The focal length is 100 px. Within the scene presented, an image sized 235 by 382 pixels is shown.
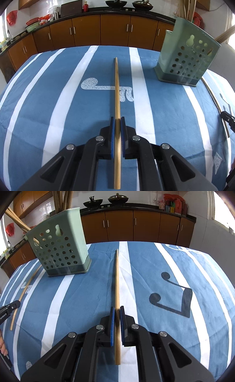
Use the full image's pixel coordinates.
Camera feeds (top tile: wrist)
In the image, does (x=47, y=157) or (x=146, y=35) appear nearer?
(x=47, y=157)

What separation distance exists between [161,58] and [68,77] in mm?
208

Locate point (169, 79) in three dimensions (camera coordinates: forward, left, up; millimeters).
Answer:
(189, -117, 36)

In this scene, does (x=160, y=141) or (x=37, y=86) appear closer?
(x=160, y=141)

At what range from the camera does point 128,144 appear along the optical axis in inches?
2.66

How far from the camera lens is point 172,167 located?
3.9 centimetres

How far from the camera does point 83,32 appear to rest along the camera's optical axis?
3.267 feet

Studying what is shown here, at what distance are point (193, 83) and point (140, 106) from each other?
17.7 centimetres

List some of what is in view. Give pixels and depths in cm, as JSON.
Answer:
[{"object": "long wooden chopstick", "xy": [117, 91], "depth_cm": 15.7}, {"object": "pale green perforated utensil holder", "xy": [186, 57], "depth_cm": 14.0}, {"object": "table", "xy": [40, 104], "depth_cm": 13.6}]

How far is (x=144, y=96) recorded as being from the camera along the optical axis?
16.3cm

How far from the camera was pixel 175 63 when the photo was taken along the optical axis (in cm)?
15.5

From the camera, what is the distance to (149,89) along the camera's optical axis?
0.574 ft

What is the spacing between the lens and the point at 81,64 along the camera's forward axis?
0.217 meters

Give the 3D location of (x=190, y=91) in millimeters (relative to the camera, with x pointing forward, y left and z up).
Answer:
(183, -179, 11)

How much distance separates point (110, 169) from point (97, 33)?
4.395ft

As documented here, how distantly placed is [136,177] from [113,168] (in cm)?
3.1

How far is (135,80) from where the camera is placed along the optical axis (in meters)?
0.189

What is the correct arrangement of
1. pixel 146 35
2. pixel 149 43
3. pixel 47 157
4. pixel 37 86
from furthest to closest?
pixel 149 43 → pixel 146 35 → pixel 37 86 → pixel 47 157
